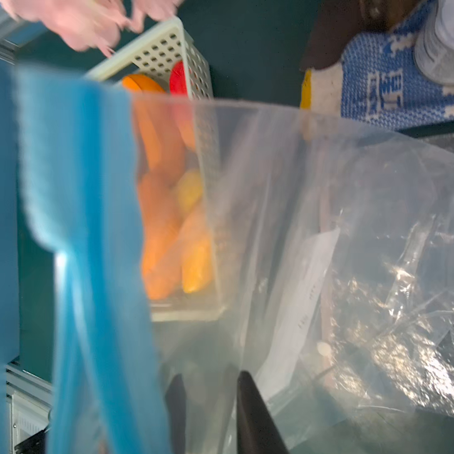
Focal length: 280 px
How much lateral travel brings the tool tip in line with the white basket at [153, 53]?
Left 0.072 metres

How much lateral travel brings the tool tip in line with the glove at [375, 89]?
Right 0.172 metres

Tell me whether the white basket at [153, 53] is above or below the gripper axis in the wrist view, and how far.
Up 0.122 metres

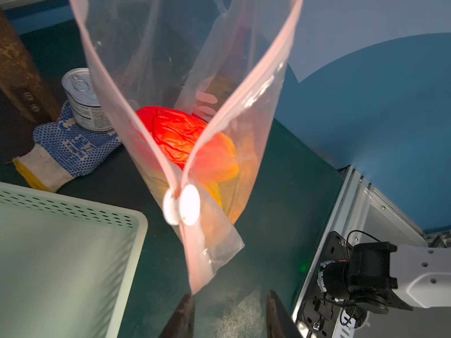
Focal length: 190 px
How much lateral travel brings the tool tip in line with the blue-dotted glove at [70, 151]?
Left 0.259 metres

How much lateral travel brings the tool tip in line with the tin can at [88, 115]?
Left 0.216 metres

Tell me whether the tin can at [88, 115] is above or below the gripper axis in the wrist view, and how far.
Up 0.046 metres

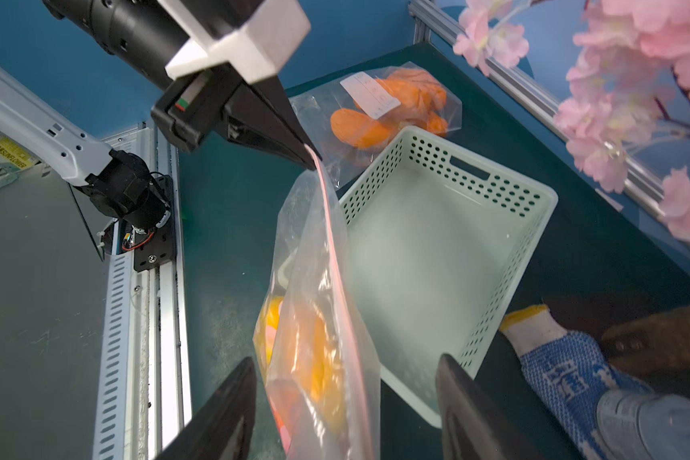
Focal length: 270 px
How much lateral travel brings the tool tip in line with the pale green basket at [448, 217]?
Right 0.189 metres

